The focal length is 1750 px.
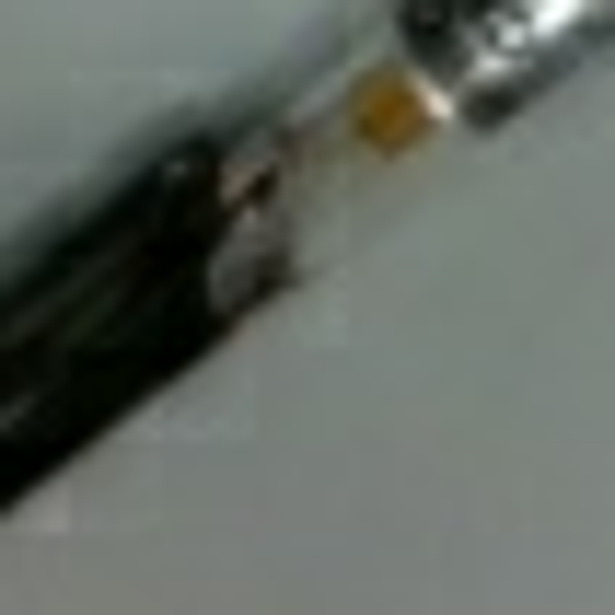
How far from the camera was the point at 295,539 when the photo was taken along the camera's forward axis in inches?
6.28

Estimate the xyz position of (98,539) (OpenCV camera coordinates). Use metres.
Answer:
(-0.019, 0.021, 0.161)

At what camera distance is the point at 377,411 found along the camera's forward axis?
0.503 feet

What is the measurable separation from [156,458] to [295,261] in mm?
28

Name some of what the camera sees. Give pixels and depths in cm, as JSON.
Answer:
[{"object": "black pen", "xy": [423, 87], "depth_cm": 13.2}]

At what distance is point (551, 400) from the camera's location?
0.497ft

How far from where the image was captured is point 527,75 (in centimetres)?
12.9

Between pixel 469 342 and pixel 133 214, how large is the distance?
30 millimetres

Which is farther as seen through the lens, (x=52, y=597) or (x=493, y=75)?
(x=52, y=597)

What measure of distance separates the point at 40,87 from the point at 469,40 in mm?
36

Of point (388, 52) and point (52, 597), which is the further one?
point (52, 597)

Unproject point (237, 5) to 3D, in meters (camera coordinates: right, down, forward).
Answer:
(-0.005, -0.024, 0.140)

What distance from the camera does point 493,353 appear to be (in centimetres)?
15.0

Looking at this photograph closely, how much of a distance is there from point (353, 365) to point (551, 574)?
27 mm

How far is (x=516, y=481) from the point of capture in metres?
0.15

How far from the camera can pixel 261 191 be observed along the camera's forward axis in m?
0.14

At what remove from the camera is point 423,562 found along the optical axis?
15.9cm
